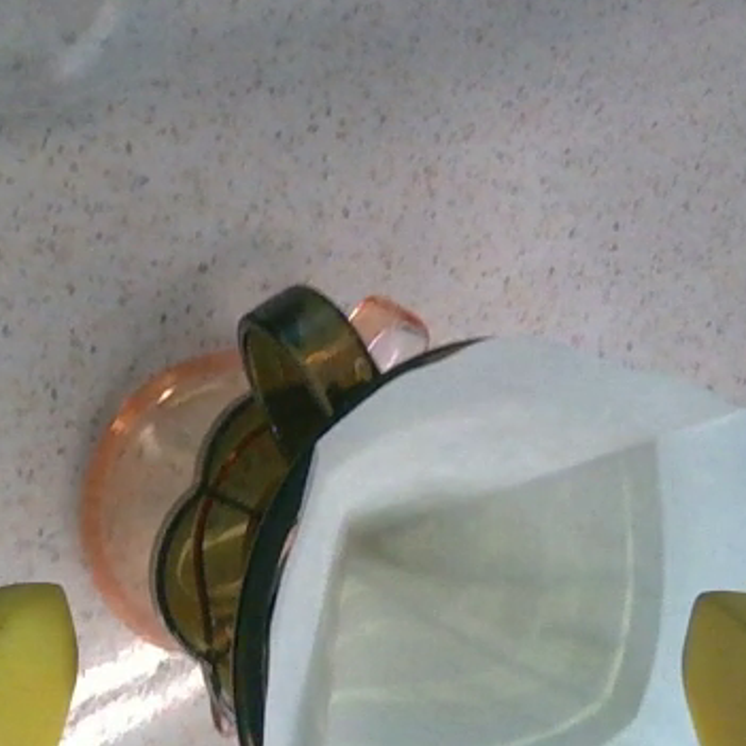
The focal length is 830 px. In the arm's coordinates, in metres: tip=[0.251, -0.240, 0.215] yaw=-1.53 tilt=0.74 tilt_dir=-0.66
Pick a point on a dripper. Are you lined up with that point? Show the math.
Dripper: pixel (213, 551)
Going straight down, the gripper lands at: (239, 562)
Gap right in the picture ≈ 0.021 m, ignoring height (the point only appears left of the landing spot because of the viewpoint)
Gap up in the picture ≈ -0.012 m
Picture right, in the arm's axes = (cos(yaw), sin(yaw)) = (cos(-1.53), sin(-1.53)) = (0.041, -0.999)
Picture up, in the arm's axes = (-sin(yaw), cos(yaw)) = (0.999, 0.041)
Move = gap right × picture right + gap up × picture up = 0.021 × (0.041, -0.999) + (-0.012) × (0.999, 0.041) = (-0.011, -0.021) m
Target = tip + move = (0.251, -0.240) + (-0.011, -0.021) = (0.240, -0.261) m
Length of the move = √((-0.011)² + (-0.021)²) = 0.024 m
Lined up (within 0.02 m)? 0.024 ≥ 0.02, so no
